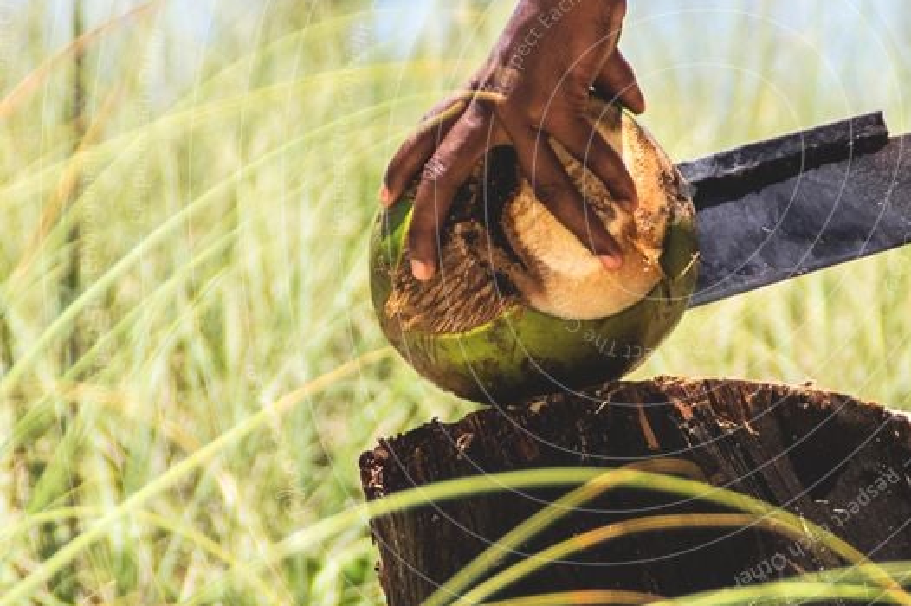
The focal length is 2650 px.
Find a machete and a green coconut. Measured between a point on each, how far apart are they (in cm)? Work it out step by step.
Machete: at (887, 187), depth ≈ 163.6 cm
Green coconut: at (541, 277), depth ≈ 149.0 cm
Difference in the image plane ≈ 21.2 cm
Depth difference = 163.6 - 149.0 = 14.6 cm
Distance = √(difference in the image plane² + depth difference²) = √(21.2² + 14.6²) = 25.7 cm
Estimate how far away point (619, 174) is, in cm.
147.7
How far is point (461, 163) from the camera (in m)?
1.488
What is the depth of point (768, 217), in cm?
161.6
